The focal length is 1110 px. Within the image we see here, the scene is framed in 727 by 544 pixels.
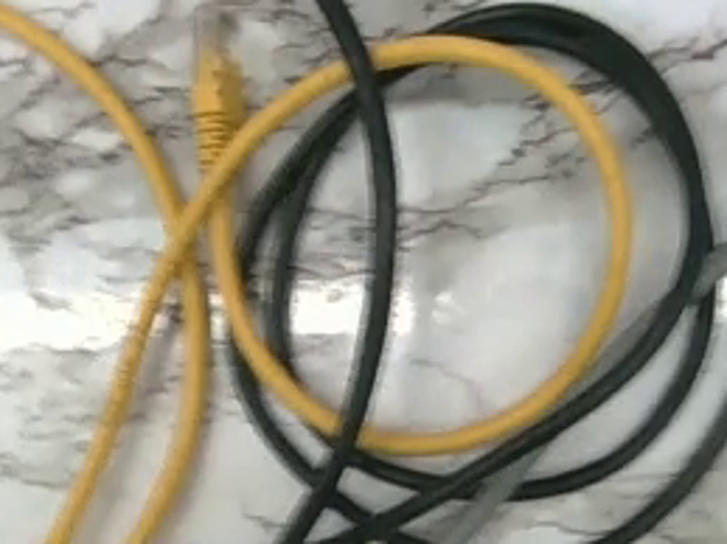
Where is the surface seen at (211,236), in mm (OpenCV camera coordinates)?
(-39, -8, 286)

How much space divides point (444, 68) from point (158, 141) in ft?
0.257

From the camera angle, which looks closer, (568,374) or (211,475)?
(568,374)

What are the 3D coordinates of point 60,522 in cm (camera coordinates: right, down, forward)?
(-8.0, 6.6, 28.4)

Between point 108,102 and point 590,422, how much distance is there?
0.152 meters

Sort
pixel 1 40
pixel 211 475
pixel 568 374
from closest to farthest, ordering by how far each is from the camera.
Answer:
pixel 568 374 → pixel 211 475 → pixel 1 40

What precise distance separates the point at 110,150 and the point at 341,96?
66 mm

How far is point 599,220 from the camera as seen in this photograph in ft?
0.901

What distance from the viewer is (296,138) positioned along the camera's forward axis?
29.4 cm

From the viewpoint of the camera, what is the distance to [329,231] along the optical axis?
289 millimetres

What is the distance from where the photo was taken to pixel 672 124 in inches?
10.32

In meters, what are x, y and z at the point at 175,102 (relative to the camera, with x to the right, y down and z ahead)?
(-0.050, -0.044, 0.303)

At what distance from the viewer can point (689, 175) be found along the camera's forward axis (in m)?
0.260

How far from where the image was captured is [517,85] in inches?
11.13

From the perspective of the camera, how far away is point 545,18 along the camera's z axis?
273mm

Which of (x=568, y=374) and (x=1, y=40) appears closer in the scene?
(x=568, y=374)

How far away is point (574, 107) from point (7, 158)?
0.515 ft

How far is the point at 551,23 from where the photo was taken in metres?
0.273

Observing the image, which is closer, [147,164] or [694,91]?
[694,91]

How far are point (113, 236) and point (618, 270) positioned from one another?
135mm

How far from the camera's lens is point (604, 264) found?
0.896ft

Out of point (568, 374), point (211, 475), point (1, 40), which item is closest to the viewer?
point (568, 374)

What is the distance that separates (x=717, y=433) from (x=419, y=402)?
2.86 inches
